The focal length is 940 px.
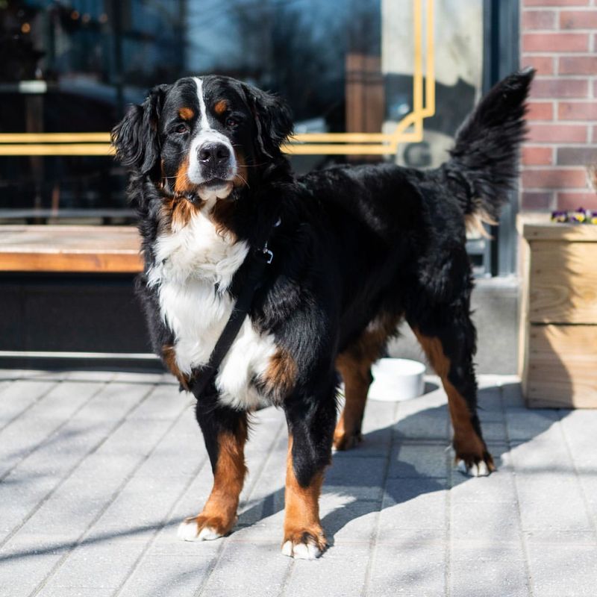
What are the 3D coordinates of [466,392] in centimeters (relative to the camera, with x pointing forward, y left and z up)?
(363, -65, -37)

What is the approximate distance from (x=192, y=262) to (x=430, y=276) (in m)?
1.11

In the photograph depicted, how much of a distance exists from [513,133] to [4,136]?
3049 mm

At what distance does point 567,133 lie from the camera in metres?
4.64

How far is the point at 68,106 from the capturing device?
583cm

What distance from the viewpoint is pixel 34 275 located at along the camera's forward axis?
200 inches

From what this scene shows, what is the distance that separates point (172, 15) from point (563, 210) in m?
2.83

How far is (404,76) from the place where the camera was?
503 cm

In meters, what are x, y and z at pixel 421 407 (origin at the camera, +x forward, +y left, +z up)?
(4.35, -0.57, -0.50)

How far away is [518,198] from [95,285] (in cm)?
227

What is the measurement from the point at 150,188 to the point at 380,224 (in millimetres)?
953

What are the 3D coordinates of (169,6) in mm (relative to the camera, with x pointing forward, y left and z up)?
(5895, 815, 1839)

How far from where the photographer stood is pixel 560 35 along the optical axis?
15.0 ft

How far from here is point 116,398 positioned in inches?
179

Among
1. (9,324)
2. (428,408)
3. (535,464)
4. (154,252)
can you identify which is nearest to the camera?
(154,252)

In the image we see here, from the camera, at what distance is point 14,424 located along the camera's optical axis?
4207 mm

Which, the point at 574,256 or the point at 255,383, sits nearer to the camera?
the point at 255,383

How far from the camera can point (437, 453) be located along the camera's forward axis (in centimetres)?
376

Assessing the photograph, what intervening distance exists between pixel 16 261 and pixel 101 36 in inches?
85.2

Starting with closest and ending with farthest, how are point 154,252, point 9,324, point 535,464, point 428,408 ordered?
point 154,252
point 535,464
point 428,408
point 9,324

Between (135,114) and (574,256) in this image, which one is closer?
(135,114)

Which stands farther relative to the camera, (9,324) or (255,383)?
(9,324)

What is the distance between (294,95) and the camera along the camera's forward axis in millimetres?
5473
